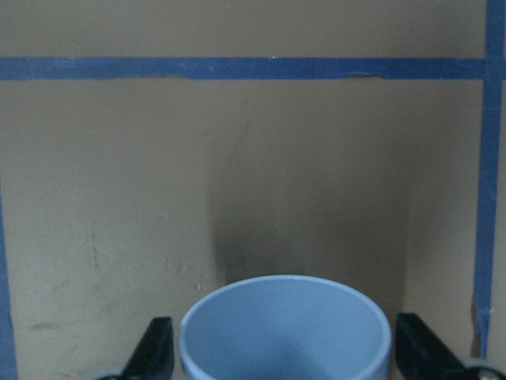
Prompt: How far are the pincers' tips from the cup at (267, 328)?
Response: The gap is 0.009m.

